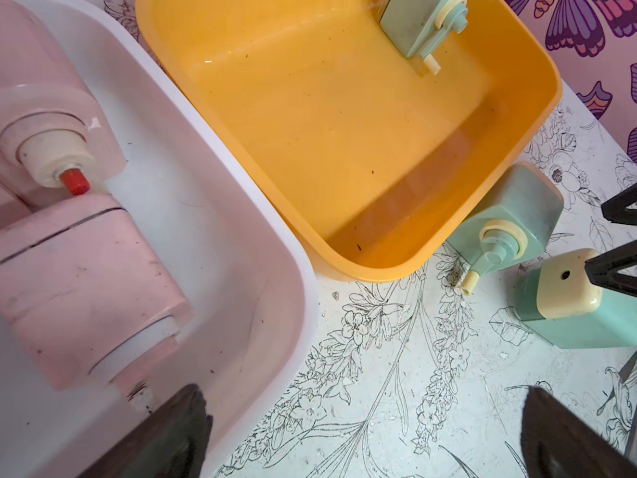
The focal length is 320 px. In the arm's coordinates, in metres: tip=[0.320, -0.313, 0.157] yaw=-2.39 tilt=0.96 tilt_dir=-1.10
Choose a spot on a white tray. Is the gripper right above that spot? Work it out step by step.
White tray: pixel (263, 232)
Going straight down, the gripper lands at: (286, 392)
Error right in the picture ≈ -0.030 m
Error up in the picture ≈ 0.079 m
Picture right, in the arm's axes = (cos(yaw), sin(yaw)) = (cos(-2.39), sin(-2.39)) = (-0.731, -0.683)
Picture up, in the arm's axes = (-sin(yaw), cos(yaw)) = (0.683, -0.731)
Move = error right × picture right + error up × picture up = -0.030 × (-0.731, -0.683) + 0.079 × (0.683, -0.731) = (0.076, -0.037) m
Goal = tip + move = (0.320, -0.313) + (0.076, -0.037) = (0.396, -0.350) m
Length of the move = √(0.076² + (-0.037)²) = 0.085 m
Lined up (within 0.02 m)? 0.085 ≥ 0.02, so no
